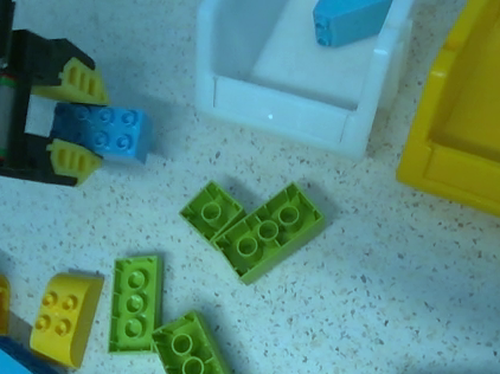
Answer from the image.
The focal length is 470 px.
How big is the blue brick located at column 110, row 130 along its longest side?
Approx. 6.4 cm.
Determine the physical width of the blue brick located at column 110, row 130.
Approx. 3.2 cm.
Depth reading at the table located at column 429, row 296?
Approx. 27.3 cm.
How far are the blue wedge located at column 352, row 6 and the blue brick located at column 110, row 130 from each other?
Approx. 18.0 cm.
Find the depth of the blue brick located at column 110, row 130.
Approx. 29.9 cm.
